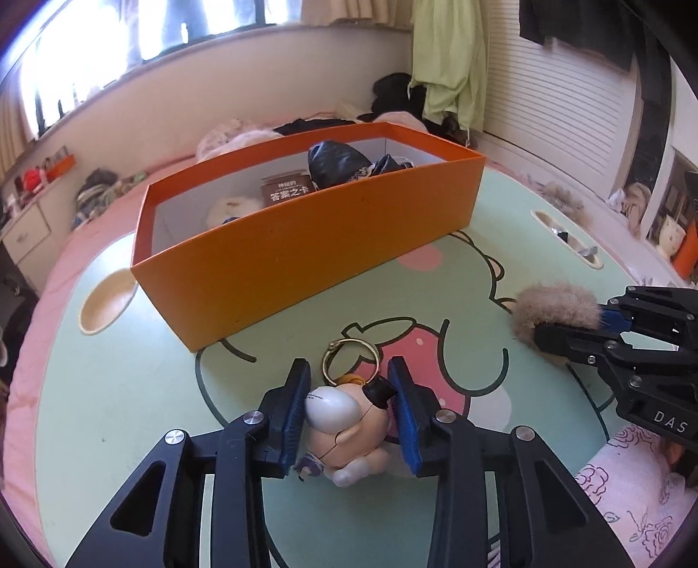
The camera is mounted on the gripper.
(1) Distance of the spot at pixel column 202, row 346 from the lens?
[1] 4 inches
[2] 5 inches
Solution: 2
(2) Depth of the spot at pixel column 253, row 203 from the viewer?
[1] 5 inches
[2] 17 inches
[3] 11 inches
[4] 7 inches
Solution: 4
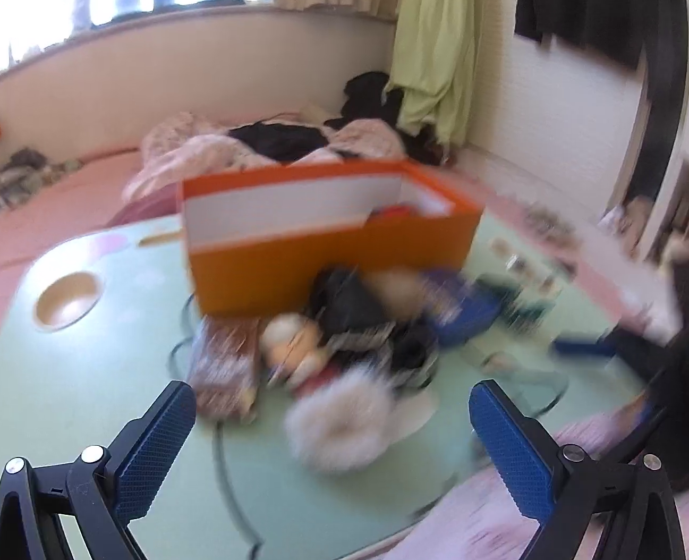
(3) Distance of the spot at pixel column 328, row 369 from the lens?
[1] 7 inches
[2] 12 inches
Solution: 1
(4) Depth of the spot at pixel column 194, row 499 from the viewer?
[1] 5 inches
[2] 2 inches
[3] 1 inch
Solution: 1
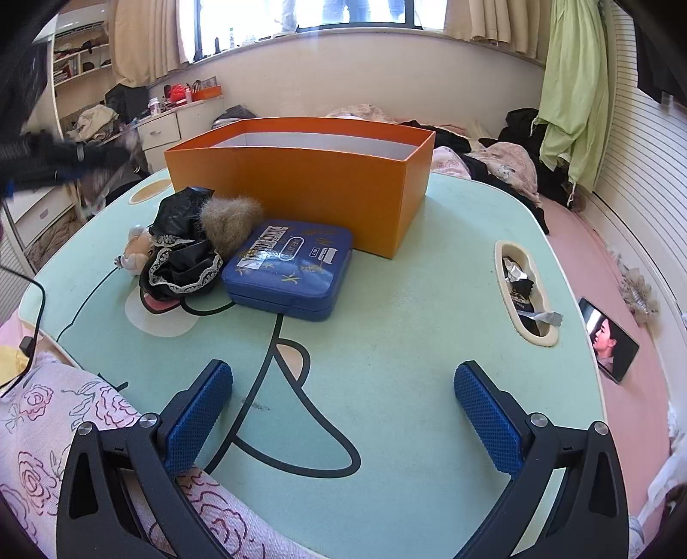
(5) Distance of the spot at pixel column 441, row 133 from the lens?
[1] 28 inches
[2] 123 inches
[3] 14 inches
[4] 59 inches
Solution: 1
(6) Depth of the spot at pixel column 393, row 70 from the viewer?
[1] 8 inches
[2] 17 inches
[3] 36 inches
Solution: 3
